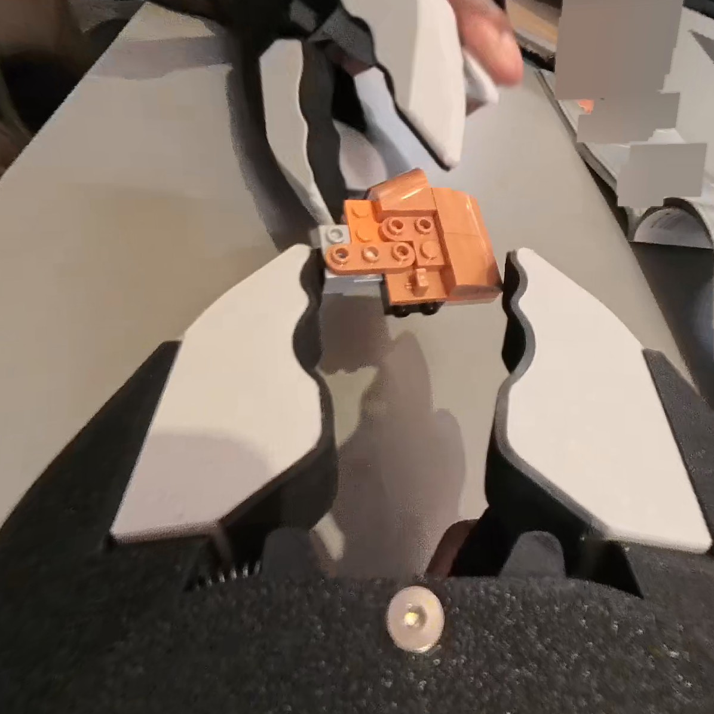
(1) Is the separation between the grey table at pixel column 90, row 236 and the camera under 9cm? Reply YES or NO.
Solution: NO
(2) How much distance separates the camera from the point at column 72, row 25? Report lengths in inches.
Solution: 10.3in
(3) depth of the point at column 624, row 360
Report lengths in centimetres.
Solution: 8.5cm
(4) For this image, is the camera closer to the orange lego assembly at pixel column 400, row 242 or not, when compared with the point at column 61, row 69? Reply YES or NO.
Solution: YES
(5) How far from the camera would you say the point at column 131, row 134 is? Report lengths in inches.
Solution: 9.0in
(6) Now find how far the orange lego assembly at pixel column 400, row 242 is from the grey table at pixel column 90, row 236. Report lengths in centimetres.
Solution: 13.8cm
